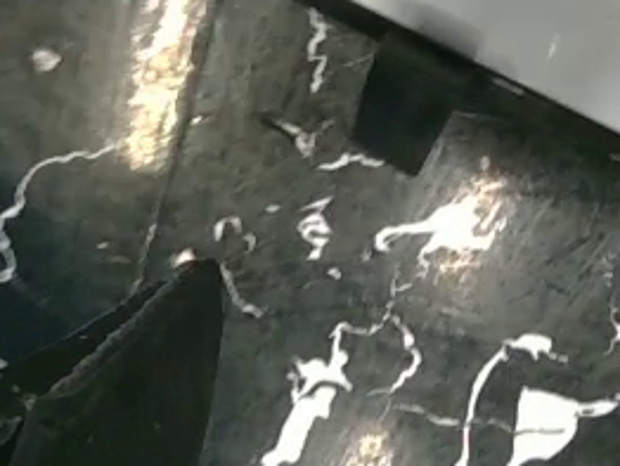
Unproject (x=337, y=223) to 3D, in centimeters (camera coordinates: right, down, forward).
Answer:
(0.6, -0.2, 18.1)

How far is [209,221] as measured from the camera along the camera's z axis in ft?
0.619

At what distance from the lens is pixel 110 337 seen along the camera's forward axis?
0.117 meters

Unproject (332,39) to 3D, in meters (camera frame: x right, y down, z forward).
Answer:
(0.004, -0.034, 0.163)

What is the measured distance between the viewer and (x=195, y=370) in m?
0.137

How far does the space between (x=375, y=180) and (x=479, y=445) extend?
6.4 centimetres

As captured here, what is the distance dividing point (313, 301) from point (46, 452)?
0.106 m

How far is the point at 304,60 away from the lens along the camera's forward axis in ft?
0.546

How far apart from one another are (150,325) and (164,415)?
1.2cm

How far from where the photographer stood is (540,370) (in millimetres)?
184

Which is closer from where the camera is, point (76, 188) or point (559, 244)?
point (559, 244)

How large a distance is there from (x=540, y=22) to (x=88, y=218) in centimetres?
11.1

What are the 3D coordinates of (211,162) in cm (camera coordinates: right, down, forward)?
(-1.8, -1.4, 18.2)

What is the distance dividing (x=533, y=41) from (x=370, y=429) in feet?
0.356

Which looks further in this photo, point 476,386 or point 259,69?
point 476,386

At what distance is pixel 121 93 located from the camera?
18.0cm

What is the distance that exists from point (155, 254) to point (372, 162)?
52 millimetres

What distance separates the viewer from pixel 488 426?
0.194 meters

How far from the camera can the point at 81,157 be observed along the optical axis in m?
0.190

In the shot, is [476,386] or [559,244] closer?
[559,244]

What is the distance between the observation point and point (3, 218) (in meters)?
0.203
